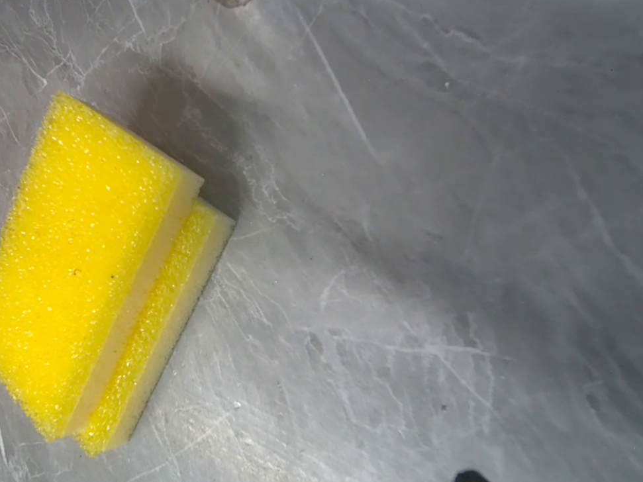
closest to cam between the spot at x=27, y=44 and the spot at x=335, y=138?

the spot at x=335, y=138

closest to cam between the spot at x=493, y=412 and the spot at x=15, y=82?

the spot at x=493, y=412

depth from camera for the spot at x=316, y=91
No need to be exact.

18 cm

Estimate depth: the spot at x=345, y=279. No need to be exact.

17 cm

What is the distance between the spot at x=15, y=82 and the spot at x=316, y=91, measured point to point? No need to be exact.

18 cm

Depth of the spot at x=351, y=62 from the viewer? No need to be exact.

17 cm

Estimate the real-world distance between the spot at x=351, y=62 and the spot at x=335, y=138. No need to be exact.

3 cm

